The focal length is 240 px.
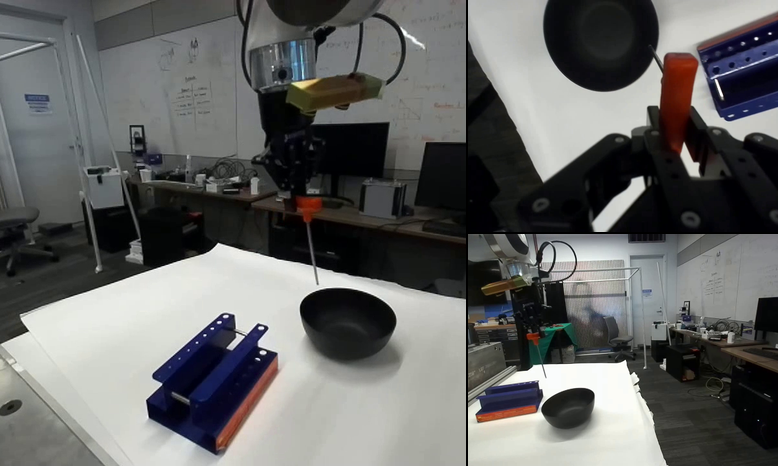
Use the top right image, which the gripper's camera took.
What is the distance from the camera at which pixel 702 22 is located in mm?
398

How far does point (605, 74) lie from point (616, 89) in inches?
1.94

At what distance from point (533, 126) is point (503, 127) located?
4.387 feet

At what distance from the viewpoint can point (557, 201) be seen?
82 mm

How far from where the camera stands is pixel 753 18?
1.250ft

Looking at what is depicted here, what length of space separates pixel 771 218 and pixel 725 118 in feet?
1.180

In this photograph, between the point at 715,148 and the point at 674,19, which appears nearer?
the point at 715,148

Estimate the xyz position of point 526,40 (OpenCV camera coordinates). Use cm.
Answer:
(-18.6, -14.6, 46.6)

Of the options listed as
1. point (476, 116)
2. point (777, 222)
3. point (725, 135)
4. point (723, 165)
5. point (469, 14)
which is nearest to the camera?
point (777, 222)

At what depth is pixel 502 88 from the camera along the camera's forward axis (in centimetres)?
50.8

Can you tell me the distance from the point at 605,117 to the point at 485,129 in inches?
61.59

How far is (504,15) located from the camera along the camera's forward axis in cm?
45.7

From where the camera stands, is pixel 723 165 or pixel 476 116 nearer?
pixel 723 165

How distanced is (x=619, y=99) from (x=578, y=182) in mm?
386

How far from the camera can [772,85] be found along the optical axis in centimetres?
38.0

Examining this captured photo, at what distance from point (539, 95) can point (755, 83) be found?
41.5 centimetres

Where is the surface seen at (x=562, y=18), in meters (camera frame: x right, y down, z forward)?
(-0.099, -0.161, 0.395)

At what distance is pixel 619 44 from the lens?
42.7 cm

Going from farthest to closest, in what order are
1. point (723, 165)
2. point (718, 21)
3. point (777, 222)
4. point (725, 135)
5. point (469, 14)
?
1. point (469, 14)
2. point (718, 21)
3. point (725, 135)
4. point (723, 165)
5. point (777, 222)

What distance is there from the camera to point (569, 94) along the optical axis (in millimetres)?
489

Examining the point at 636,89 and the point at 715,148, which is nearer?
the point at 715,148

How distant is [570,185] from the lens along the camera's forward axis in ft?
0.293

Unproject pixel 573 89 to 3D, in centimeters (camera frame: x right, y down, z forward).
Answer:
(-10.0, -5.3, 48.3)
